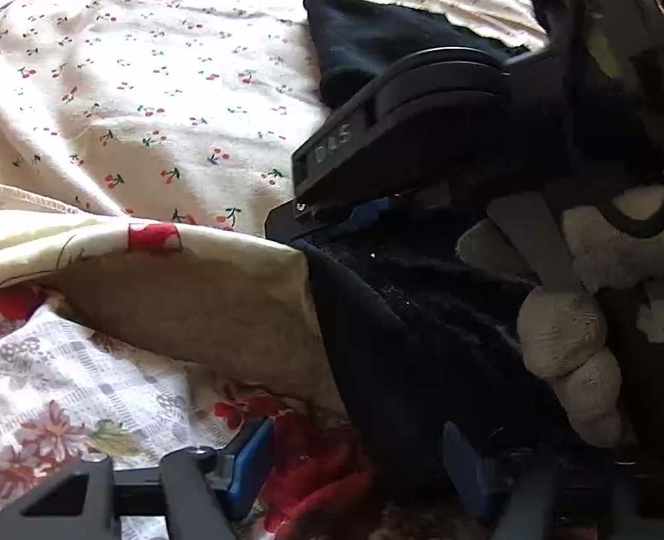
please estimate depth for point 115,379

~15.5 centimetres

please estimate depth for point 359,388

~18.4 centimetres

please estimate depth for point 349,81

~33.7 centimetres

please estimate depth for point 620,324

~12.2 centimetres

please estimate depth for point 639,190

~10.9 centimetres

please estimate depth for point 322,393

~21.1 centimetres

